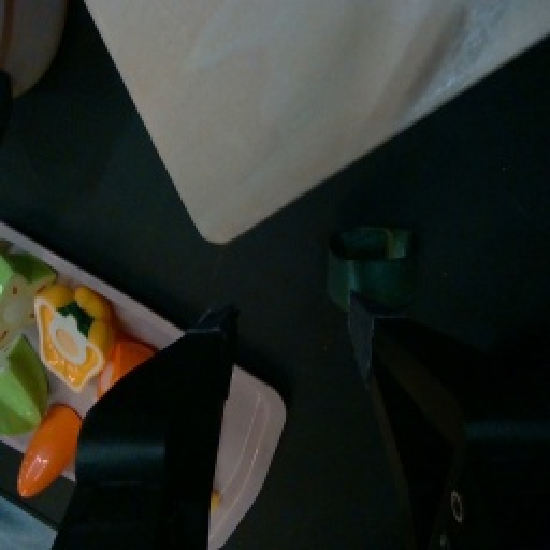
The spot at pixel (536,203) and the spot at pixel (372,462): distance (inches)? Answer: Somewhere around 6.2 inches.
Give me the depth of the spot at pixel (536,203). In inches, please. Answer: That's 6.4 inches.
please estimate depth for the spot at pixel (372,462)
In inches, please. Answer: 9.3 inches from the camera.
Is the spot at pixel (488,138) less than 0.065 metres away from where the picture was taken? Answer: nope
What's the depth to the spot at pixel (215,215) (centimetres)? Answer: The camera is 7.9 centimetres from the spot at pixel (215,215).
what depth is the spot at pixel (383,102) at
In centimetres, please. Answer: 6.7 centimetres from the camera.
